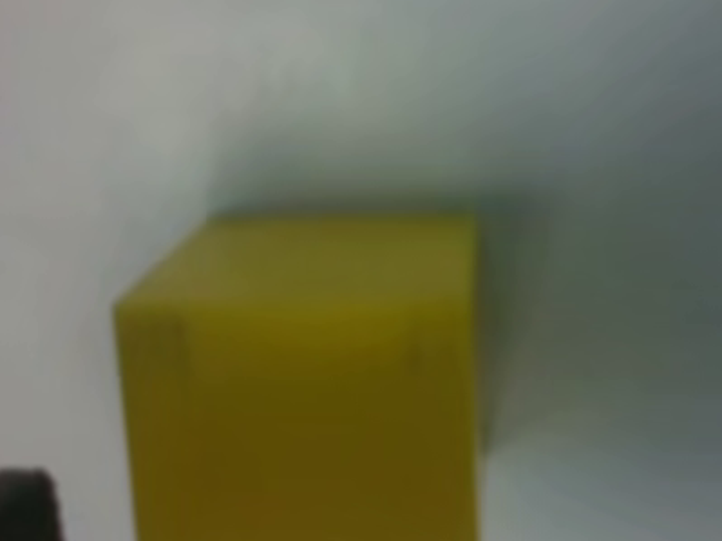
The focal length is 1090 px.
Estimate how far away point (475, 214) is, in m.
0.15
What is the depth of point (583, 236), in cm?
15.2
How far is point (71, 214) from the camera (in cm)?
15.9
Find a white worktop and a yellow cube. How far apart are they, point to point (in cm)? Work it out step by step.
White worktop: at (674, 69), depth ≈ 14.5 cm
Yellow cube: at (303, 420), depth ≈ 12.2 cm
Gap across the image ≈ 6.3 cm
Depth gap = 14.5 - 12.2 = 2.3 cm
Straight-line distance = sqrt(gap across the image^2 + depth gap^2) = sqrt(6.3^2 + 2.3^2) = 6.7 cm
